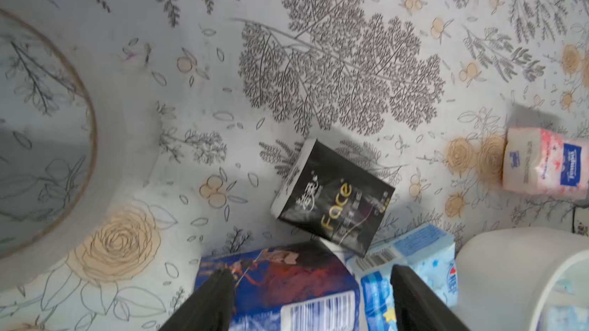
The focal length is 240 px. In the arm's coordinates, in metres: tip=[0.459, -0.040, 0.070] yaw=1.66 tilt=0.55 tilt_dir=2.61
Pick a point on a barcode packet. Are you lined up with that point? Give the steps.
Barcode packet: pixel (422, 250)
Where the gripper would land: (276, 225)
Offset right in the picture ~ 0.092 m
Offset up in the picture ~ -0.018 m
Picture right, in the arm's axes = (cos(yaw), sin(yaw)) = (cos(1.66), sin(1.66)) = (-0.089, 0.996)
Picture up, in the arm's axes = (-sin(yaw), cos(yaw)) = (-0.996, -0.089)
Move = offset right * picture right + offset up * picture up = 0.092 * (-0.089, 0.996) + (-0.018) * (-0.996, -0.089) = (0.010, 0.093) m
Target = tip + move = (0.459, -0.040) + (0.010, 0.093) = (0.469, 0.053) m
Length of the move = sqrt(0.010**2 + 0.093**2) = 0.094 m
Lined up (within 0.02 m)? 0.094 >= 0.02, so no
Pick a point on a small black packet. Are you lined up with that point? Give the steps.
Small black packet: pixel (333, 200)
Where the gripper would land: (276, 225)
Offset right in the picture ~ 0.027 m
Offset up in the picture ~ 0.019 m
Picture right, in the arm's axes = (cos(yaw), sin(yaw)) = (cos(1.66), sin(1.66)) = (-0.089, 0.996)
Picture up, in the arm's axes = (-sin(yaw), cos(yaw)) = (-0.996, -0.089)
Move = offset right * picture right + offset up * picture up = 0.027 * (-0.089, 0.996) + 0.019 * (-0.996, -0.089) = (-0.021, 0.025) m
Target = tip + move = (0.459, -0.040) + (-0.021, 0.025) = (0.438, -0.015) m
Length of the move = sqrt((-0.021)**2 + 0.025**2) = 0.033 m
Lined up (within 0.02 m)? 0.033 >= 0.02, so no
